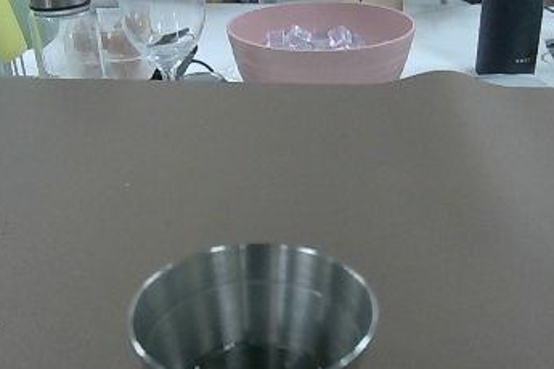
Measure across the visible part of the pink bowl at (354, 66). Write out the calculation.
Actual span ≈ 17.6 cm
Opposite edges: (230, 42), (410, 42)
Apparent span = 410 - 230 = 180 px
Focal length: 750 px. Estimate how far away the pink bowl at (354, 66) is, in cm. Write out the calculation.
Distance from the camera = focal length × actual span / apparent span = 750 × 17.6 / 180 = 73.3 cm
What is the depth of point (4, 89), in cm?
59.8
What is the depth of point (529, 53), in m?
0.878
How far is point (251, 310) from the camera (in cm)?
16.5
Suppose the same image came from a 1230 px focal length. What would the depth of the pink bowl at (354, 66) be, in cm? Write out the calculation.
Distance from the camera = focal length × actual span / apparent span = 1230 × 17.6 / 180 = 120.3 cm
